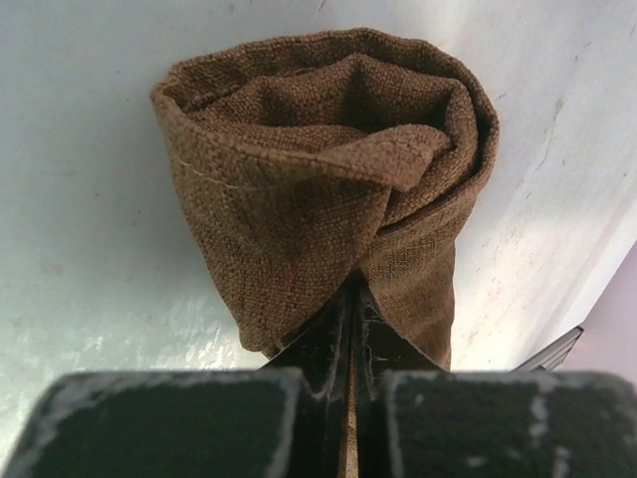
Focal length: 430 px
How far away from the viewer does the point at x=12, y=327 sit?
approx. 0.090 meters
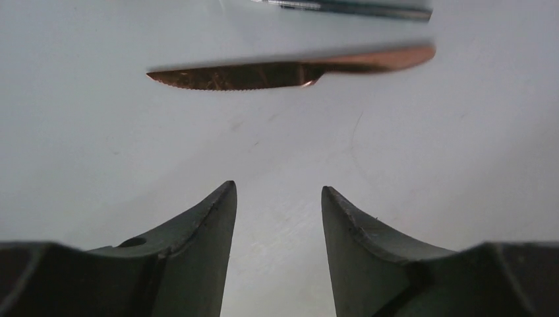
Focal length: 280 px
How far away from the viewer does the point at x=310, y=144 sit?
approx. 0.247 meters
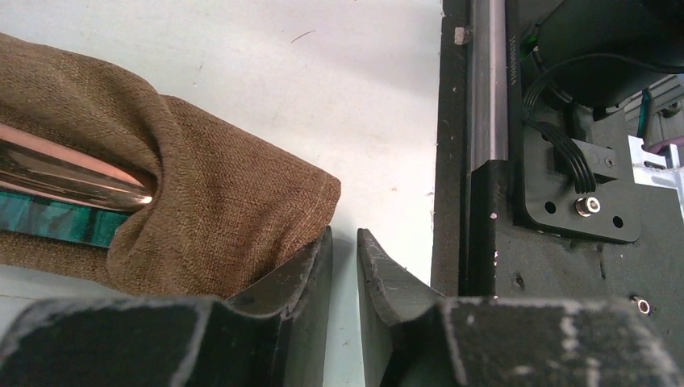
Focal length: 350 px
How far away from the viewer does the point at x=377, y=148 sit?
approx. 0.173 meters
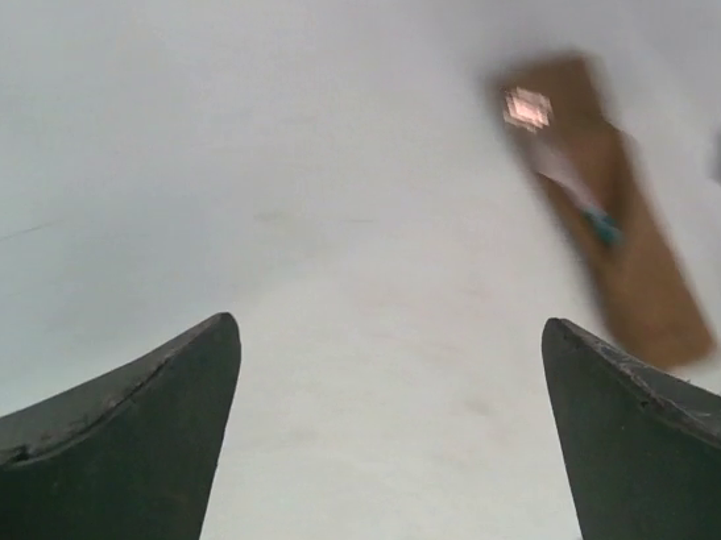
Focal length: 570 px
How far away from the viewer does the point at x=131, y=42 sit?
approx. 0.340 meters
